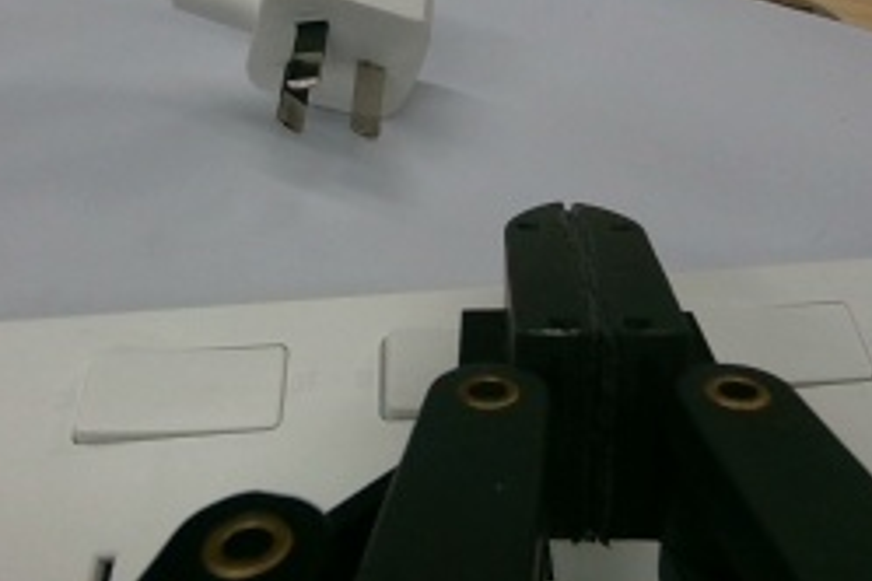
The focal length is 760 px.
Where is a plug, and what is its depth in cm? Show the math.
Position in the image: (341, 12)
Opposite edges: (256, 20), (422, 62)
Apparent size = √((422 − 256)² + (62 − 20)²) = 171 px
Real size ≈ 3.6 cm
Depth = focal length × real size / apparent size = 760 × 3.6 / 171 = 16.0 cm
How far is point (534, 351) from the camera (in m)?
0.08
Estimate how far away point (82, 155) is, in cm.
17.7
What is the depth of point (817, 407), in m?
0.11
